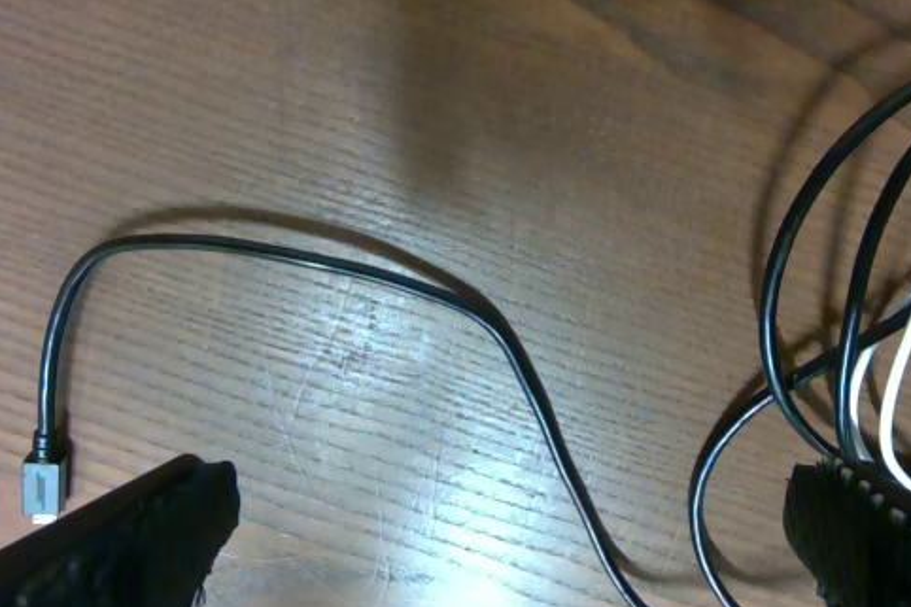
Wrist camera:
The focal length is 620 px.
Q1. By how much should the gripper move forward to bring its tips level with the plug?
A1. About 8 cm.

Q2. lateral offset of the plug from the gripper fingers?
A2. Left: 15 cm.

